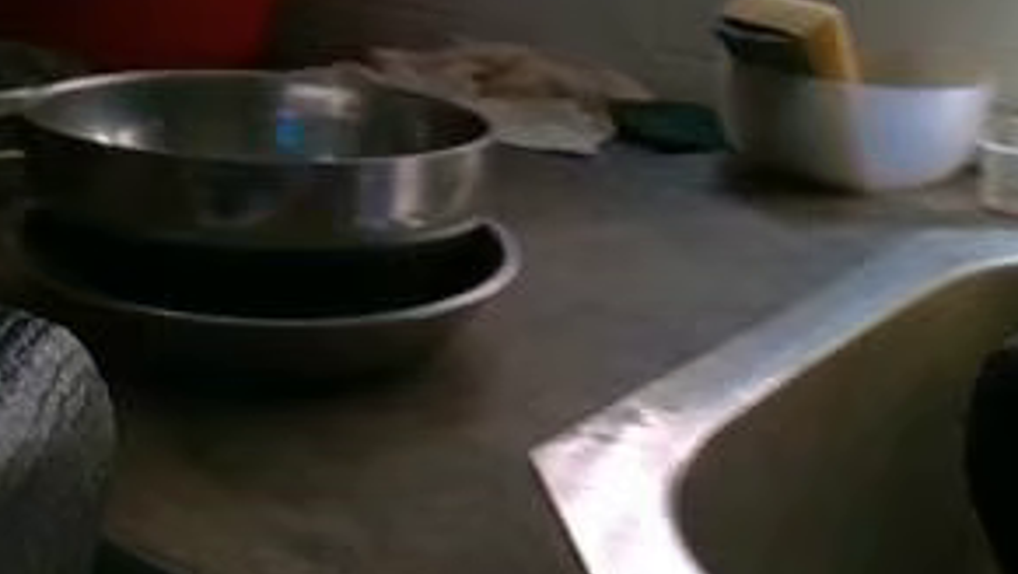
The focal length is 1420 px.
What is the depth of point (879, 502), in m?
0.55
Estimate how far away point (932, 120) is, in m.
0.68
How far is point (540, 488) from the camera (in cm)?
36.3
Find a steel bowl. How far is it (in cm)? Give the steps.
Location: (117, 162)
Endpoints: (24, 146), (485, 173)
Apparent span = sqrt((485 - 24)^2 + (173 - 146)^2) = 462 px
Physical span ≈ 13.7 cm
Depth = focal length * physical span / apparent span = 1420 * 13.7 / 462 = 42.1 cm
